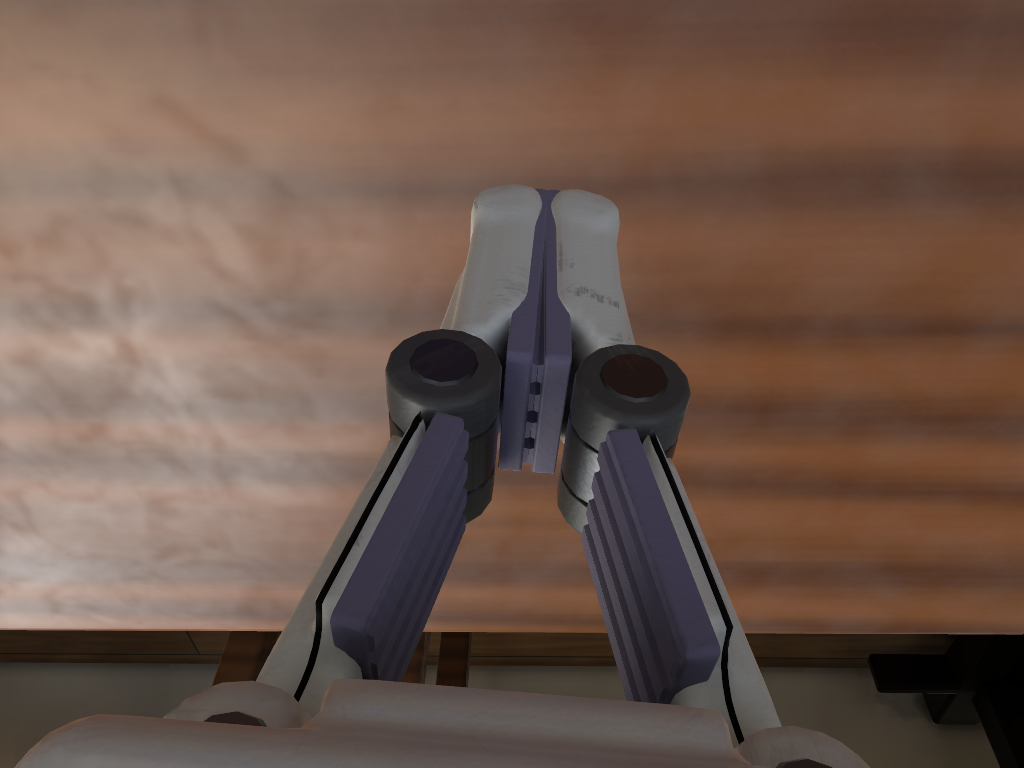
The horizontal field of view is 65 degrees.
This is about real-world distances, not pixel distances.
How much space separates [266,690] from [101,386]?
0.268 metres

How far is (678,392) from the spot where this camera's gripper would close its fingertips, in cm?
4.2

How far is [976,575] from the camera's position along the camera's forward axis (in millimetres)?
363

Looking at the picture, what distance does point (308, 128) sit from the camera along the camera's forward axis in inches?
9.11

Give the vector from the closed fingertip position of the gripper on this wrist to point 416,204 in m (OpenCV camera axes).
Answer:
(-0.034, -0.040, 0.111)

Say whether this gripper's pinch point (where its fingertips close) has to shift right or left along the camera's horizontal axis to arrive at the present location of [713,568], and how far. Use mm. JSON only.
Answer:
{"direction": "right", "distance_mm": 18}

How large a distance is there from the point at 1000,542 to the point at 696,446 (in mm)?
150

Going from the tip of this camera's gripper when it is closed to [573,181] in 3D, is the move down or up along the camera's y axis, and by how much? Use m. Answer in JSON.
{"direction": "up", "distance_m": 0.045}

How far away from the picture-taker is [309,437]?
1.036ft

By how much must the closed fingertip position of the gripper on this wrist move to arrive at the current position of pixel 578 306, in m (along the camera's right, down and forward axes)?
(0.005, 0.005, -0.023)

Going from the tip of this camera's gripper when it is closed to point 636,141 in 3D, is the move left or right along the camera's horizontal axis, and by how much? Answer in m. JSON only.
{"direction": "right", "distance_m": 0.031}

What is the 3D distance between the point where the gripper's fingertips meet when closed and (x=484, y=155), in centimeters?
11.3

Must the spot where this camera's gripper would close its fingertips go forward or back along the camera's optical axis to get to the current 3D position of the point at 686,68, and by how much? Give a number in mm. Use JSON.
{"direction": "forward", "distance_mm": 82}

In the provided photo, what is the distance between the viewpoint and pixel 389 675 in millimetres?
88

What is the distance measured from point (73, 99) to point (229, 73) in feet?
0.155

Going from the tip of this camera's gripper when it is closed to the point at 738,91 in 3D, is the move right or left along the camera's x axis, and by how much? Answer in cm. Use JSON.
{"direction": "right", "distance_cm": 5.8}

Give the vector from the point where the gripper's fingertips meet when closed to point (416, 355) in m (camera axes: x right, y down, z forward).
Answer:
(-0.017, 0.012, -0.034)

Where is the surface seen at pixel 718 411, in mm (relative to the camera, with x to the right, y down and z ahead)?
(78, 10, 300)

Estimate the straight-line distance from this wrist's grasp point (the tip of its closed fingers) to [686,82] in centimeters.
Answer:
11.6

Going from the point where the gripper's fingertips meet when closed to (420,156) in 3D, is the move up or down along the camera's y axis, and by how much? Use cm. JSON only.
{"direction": "up", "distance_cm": 5.2}
